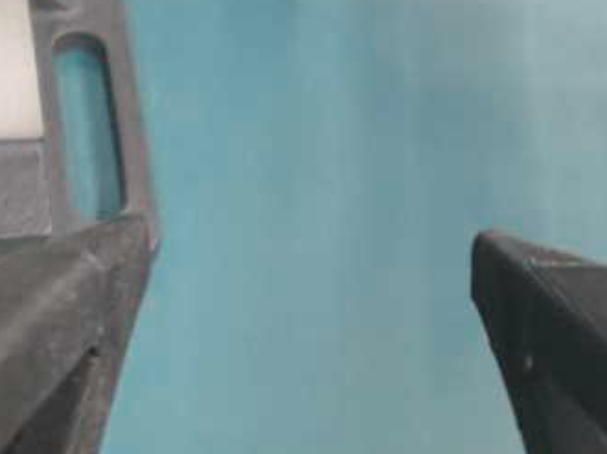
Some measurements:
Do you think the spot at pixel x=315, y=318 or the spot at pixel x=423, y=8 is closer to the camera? the spot at pixel x=315, y=318
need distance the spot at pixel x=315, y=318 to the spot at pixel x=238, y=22 11.4 centimeters
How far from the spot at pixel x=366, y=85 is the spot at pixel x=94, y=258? 28.5 centimeters
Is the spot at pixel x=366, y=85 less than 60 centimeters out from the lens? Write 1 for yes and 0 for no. 1
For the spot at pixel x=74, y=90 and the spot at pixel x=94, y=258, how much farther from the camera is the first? 24.3 centimeters
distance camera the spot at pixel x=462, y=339 37.2 centimeters
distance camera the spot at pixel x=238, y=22 41.0 centimeters
